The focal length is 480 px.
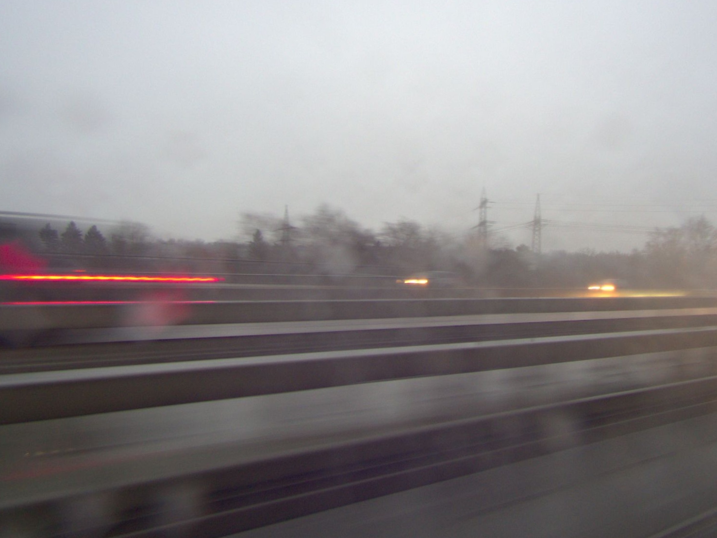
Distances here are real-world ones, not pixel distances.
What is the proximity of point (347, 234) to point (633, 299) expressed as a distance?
120 feet

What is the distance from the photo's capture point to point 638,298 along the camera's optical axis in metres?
5.84

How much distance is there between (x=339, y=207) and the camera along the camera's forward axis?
145ft

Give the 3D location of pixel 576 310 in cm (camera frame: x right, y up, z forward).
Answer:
(259, -47, 549)

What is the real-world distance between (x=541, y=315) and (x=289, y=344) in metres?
2.79

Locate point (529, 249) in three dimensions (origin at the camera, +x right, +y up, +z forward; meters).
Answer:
(16.73, 1.85, 45.75)

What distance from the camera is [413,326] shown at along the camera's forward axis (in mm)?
4794

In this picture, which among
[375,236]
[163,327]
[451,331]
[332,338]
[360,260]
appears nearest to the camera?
[163,327]

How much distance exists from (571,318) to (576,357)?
2.90 m

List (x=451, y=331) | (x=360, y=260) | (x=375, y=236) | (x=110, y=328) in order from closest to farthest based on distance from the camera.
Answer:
(x=110, y=328)
(x=451, y=331)
(x=360, y=260)
(x=375, y=236)

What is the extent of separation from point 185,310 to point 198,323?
128mm

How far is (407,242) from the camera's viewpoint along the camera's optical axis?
39882 millimetres

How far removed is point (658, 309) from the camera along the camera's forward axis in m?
6.59

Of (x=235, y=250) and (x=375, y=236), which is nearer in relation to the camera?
(x=235, y=250)

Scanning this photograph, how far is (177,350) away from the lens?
12.3 feet

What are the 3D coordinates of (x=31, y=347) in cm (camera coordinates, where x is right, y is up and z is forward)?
(-222, -51, 340)

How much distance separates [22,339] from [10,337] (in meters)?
0.10

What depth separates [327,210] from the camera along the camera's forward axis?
42829 millimetres

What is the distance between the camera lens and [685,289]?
6.31 meters

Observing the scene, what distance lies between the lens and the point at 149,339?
3.64 metres

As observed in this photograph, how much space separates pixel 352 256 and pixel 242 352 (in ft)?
115

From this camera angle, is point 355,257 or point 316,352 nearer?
point 316,352

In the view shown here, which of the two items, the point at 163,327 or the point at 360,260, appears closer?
the point at 163,327
